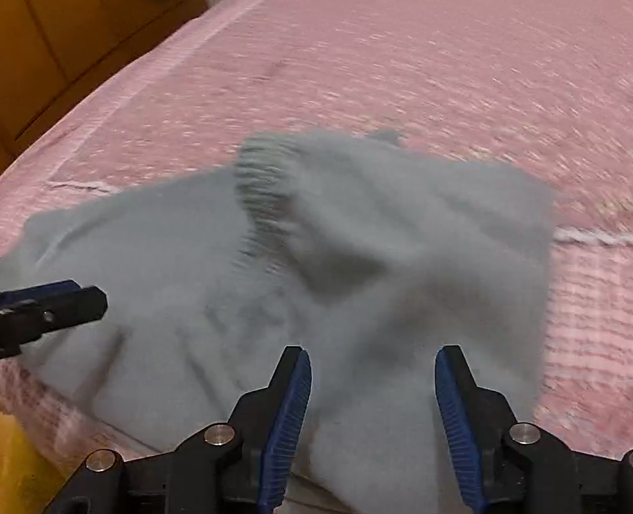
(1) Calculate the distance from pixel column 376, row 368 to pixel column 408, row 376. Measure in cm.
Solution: around 1.1 centimetres
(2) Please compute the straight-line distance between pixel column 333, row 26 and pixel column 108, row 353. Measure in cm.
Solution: around 45.2 centimetres
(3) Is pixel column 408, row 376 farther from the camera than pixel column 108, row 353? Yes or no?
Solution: no
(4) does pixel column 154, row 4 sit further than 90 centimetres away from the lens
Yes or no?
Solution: yes
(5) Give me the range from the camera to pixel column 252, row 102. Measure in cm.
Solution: around 36.7 centimetres
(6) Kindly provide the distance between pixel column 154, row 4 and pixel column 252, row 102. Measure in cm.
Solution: around 224.1 centimetres
